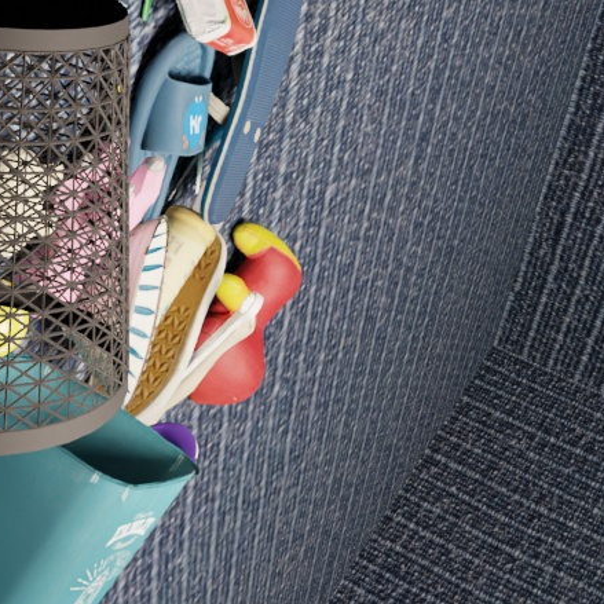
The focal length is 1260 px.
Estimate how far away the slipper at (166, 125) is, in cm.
115.0
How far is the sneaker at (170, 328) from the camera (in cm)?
130.8
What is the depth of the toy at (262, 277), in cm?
147.8
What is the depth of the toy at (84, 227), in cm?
105.2
